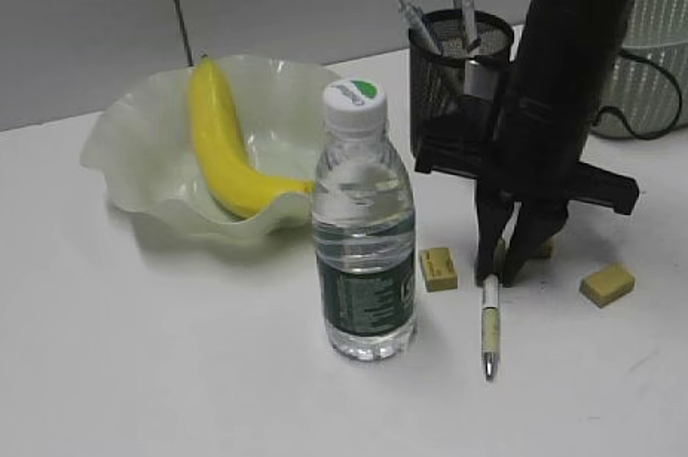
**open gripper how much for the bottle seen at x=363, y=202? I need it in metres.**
Looks like 0.053m.

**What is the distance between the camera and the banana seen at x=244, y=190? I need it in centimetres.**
52.2cm from the camera.

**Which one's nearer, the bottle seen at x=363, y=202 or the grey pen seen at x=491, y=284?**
The bottle is in front.

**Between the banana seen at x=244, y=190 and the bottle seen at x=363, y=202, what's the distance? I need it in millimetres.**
Close to 188mm.

